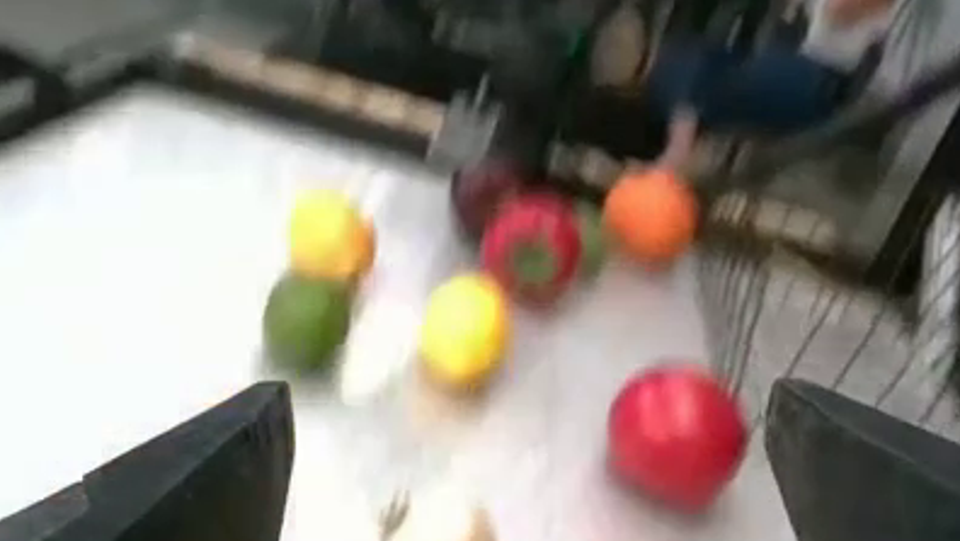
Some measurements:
where is the round yellow toy lemon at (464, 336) relative to the camera? answer as x, y, z in cm, using x right, y down, z forward. (0.3, 2.8, 43.0)
where is the green ball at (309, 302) relative to the camera? answer as x, y, z in cm, using x right, y down, z forward. (-7.9, 1.0, 41.3)
Could you estimate the x, y, z coordinates of the pepper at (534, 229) relative to the camera? I'd like them in cm, and the axes are x right, y down, z forward. (5.1, -3.6, 52.5)
